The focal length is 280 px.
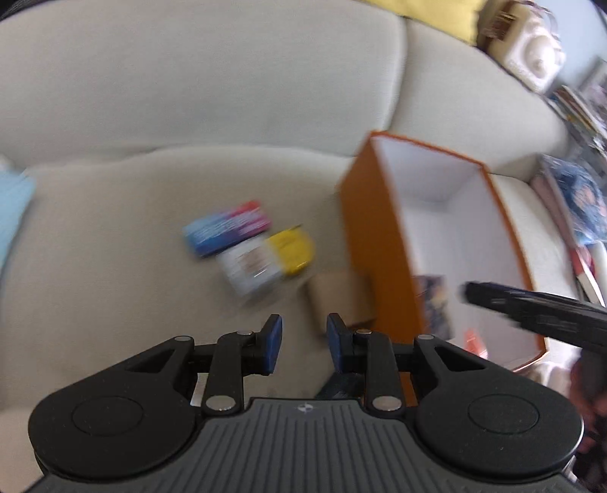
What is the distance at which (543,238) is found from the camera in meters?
0.538

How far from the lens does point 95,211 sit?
11.08 inches

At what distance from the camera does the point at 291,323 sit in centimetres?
28.6

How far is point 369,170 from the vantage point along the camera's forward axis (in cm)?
29.6

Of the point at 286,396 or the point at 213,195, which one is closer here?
the point at 286,396

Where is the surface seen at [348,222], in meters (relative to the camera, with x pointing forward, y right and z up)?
(0.351, 0.054, 0.042)

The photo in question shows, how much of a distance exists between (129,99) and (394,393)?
45.2cm

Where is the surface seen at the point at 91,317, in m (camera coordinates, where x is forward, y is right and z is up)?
(0.227, -0.222, -0.064)

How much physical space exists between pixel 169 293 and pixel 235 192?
155 millimetres

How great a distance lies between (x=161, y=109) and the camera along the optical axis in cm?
33.6

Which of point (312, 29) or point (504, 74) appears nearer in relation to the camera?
point (312, 29)

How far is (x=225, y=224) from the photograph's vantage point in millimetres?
302

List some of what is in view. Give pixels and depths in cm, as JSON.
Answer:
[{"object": "orange box", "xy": [379, 242], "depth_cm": 27.3}]

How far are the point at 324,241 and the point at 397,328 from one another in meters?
0.151

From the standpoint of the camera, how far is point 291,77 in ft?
1.195

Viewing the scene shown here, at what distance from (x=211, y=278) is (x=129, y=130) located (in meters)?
0.277

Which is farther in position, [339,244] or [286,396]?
[339,244]

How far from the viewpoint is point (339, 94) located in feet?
1.324
